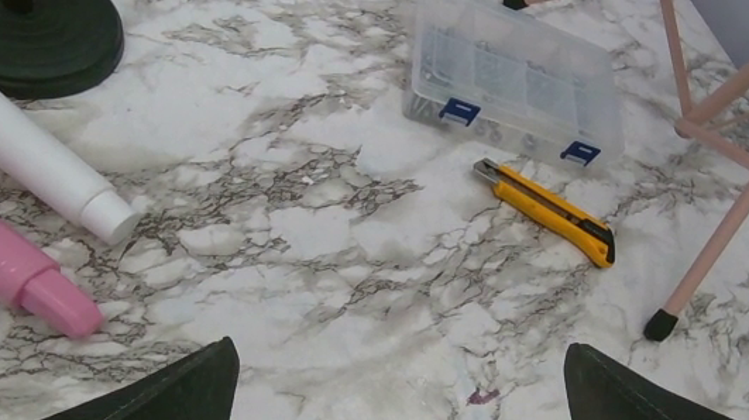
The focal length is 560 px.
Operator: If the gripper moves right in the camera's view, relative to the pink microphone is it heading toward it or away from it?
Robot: away from it
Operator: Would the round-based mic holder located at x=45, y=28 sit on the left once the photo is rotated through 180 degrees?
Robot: no
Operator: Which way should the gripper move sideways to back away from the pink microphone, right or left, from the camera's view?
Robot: right
